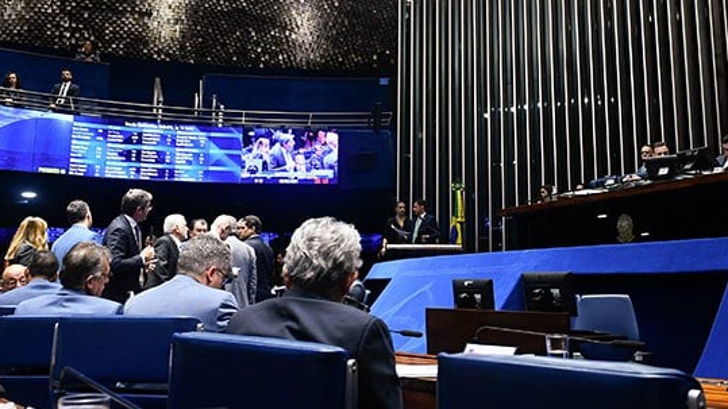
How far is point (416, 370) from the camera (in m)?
2.718
